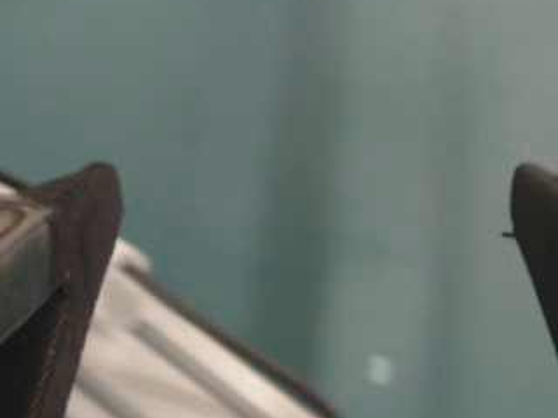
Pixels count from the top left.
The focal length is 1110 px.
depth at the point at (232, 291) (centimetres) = 47.1
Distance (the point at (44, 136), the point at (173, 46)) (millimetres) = 86
